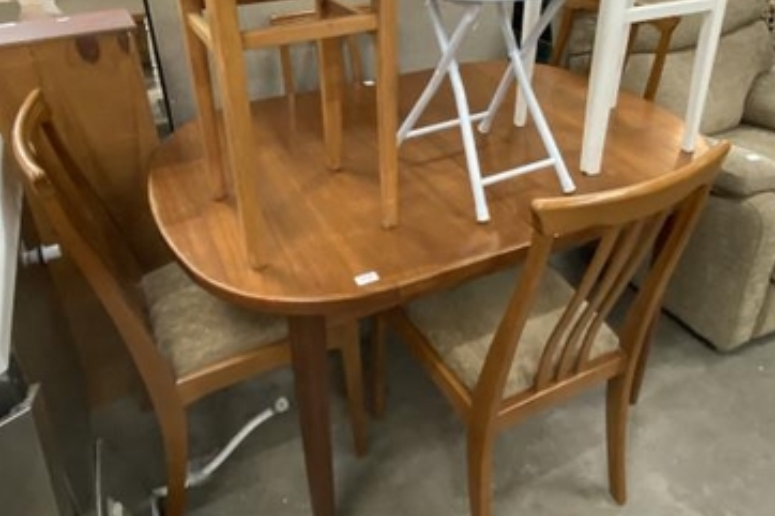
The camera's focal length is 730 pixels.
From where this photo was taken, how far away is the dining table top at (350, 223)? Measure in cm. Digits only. 131.4
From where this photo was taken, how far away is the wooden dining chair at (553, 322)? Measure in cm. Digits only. 143.5
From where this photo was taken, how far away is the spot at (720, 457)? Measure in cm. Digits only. 169.7
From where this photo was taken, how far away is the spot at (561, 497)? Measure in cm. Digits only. 161.0
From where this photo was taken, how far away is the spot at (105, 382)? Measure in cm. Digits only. 180.4
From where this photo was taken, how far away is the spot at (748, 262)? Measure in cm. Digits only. 178.8
